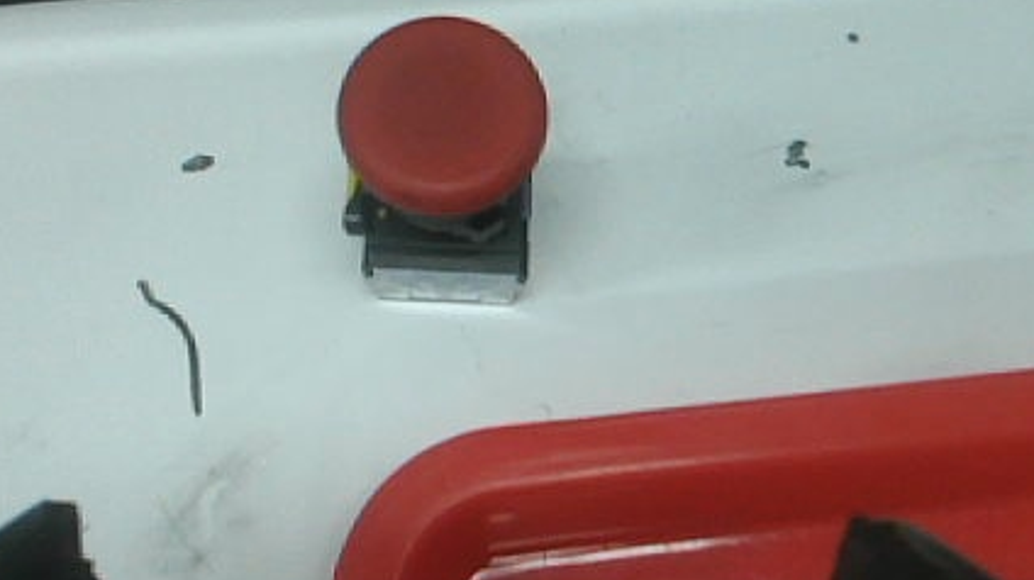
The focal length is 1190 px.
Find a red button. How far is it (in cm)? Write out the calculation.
Position in the image: (440, 98)
Edges: (340, 116), (545, 116)
Apparent span = 545 − 340 = 205 px
Physical span ≈ 3.7 cm
Depth = focal length × physical span / apparent span = 1190 × 3.7 / 205 = 21.5 cm
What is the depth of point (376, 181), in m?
0.214
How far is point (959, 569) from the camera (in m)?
0.094
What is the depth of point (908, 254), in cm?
28.6
